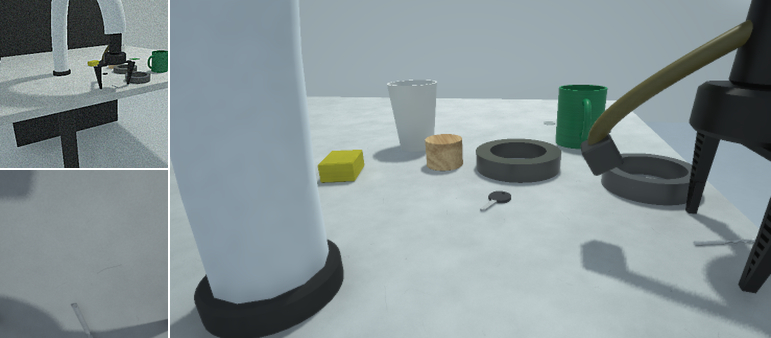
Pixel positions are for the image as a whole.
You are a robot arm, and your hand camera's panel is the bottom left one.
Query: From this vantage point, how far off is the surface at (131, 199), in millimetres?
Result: about 60 millimetres
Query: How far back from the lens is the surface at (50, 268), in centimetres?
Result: about 7.8 centimetres
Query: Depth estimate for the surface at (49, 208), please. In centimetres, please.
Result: about 6.3 centimetres
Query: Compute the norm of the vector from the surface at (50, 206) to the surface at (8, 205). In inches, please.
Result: about 0.7 inches
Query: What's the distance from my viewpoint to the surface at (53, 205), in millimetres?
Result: about 62 millimetres
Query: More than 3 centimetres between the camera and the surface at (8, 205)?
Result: yep
